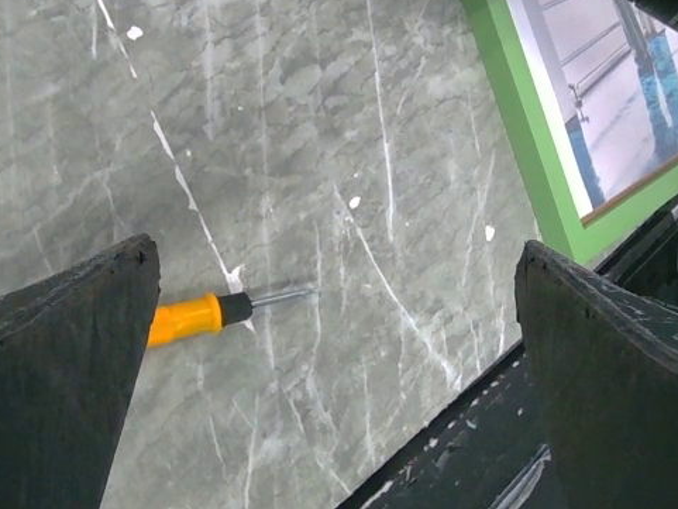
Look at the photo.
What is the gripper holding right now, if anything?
Nothing

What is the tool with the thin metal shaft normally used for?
Turning screws

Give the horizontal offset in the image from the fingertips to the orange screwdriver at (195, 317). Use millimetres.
Left by 66 millimetres.

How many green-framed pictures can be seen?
There is one green-framed picture.

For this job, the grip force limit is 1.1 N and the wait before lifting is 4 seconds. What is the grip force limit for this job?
1.1 N

